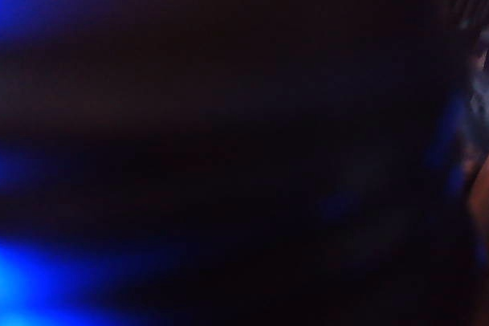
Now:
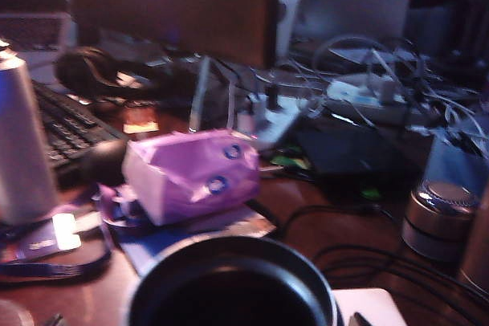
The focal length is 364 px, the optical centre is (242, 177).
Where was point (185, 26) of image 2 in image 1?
out of view
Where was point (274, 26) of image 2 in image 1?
out of view
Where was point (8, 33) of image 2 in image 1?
out of view
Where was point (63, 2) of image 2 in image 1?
out of view
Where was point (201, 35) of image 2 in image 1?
out of view
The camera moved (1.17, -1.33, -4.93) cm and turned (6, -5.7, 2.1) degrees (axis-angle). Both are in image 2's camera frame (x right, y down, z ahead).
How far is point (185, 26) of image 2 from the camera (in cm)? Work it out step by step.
In image 1: out of view, so can't triangulate
Depth ~ 64.5 cm
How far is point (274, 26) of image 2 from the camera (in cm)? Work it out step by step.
In image 1: out of view, so can't triangulate
Depth ~ 50.9 cm
